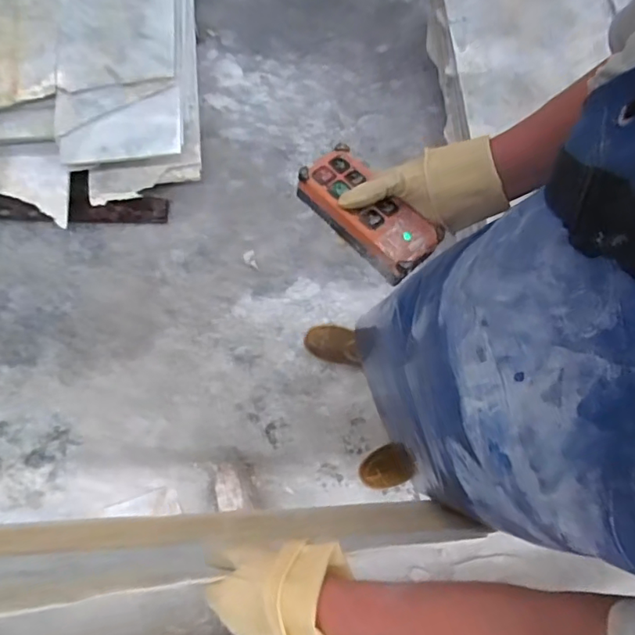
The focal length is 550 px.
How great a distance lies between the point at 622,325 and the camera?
248 millimetres

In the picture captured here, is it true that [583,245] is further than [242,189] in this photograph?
No

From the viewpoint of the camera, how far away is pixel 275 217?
155.8cm

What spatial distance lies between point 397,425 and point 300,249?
0.55 m

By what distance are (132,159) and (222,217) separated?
28.9cm

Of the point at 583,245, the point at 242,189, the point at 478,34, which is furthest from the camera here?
the point at 242,189

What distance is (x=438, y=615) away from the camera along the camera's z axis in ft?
1.26

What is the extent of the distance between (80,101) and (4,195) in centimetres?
36.7

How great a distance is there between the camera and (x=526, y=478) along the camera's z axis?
0.32 meters

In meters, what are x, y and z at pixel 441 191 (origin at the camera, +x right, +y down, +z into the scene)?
(0.127, -0.129, 0.562)

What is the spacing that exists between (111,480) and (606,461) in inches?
52.88

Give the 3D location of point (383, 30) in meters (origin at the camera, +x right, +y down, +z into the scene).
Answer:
(0.190, -0.824, 1.572)

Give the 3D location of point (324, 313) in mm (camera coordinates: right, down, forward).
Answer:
(18, -11, 1451)

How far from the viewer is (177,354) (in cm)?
148.1

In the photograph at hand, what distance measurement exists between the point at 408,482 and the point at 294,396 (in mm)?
350

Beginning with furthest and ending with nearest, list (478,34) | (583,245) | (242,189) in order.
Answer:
(242,189) > (478,34) > (583,245)

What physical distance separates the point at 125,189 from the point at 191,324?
1.372 feet

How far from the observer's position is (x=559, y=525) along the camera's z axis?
27.5 centimetres

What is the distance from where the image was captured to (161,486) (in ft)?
4.43

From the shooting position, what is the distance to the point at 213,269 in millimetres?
1544

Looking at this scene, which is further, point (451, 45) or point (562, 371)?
point (451, 45)

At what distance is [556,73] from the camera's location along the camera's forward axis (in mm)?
1174

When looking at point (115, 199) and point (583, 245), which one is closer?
point (583, 245)
